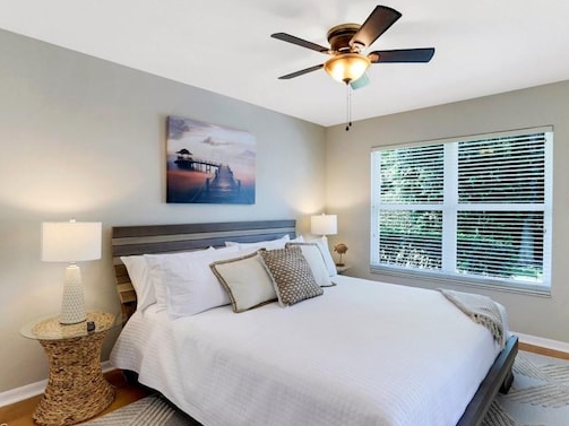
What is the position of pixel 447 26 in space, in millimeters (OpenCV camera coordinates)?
(1045, -1198, 2162)

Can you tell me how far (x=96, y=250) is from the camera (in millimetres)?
2310

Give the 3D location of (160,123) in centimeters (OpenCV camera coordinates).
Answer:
(-111, -80, 310)

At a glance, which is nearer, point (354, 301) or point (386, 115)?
point (354, 301)

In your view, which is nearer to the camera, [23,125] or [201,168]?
[23,125]

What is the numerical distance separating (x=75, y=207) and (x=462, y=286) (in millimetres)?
3795

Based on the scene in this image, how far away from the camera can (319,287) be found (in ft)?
9.41

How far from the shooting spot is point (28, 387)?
8.19ft

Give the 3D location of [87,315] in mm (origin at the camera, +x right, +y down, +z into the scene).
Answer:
(-1375, 717, 2490)

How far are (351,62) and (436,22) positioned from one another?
23.5 inches

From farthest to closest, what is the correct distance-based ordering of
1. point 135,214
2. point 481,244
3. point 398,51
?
point 481,244 → point 135,214 → point 398,51

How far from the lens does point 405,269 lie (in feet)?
13.9

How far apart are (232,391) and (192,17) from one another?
215 centimetres

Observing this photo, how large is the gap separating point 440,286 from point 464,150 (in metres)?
1.55

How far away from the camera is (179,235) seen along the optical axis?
319 centimetres

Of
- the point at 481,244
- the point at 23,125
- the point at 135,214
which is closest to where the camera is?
the point at 23,125

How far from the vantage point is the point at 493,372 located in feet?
6.83

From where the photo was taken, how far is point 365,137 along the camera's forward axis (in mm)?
4498

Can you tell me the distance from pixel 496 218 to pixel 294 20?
289cm

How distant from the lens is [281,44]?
244 cm

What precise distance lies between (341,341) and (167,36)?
7.41 feet

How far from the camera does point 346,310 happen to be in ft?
8.01

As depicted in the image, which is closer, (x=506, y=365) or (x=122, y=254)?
(x=506, y=365)
